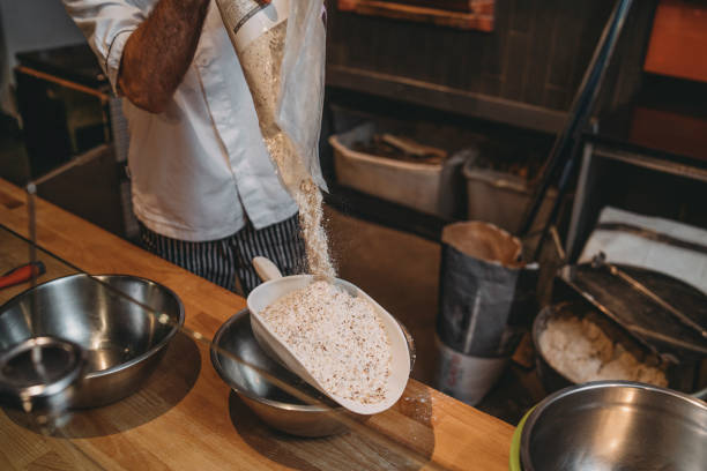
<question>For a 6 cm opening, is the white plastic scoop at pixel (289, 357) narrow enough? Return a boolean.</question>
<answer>False</answer>
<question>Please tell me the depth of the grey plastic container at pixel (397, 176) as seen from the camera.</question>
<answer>322 cm.</answer>
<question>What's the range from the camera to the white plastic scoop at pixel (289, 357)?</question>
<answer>114 cm.</answer>
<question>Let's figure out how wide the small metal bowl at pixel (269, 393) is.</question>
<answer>23 cm.</answer>
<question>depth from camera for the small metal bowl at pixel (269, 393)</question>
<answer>119 cm.</answer>
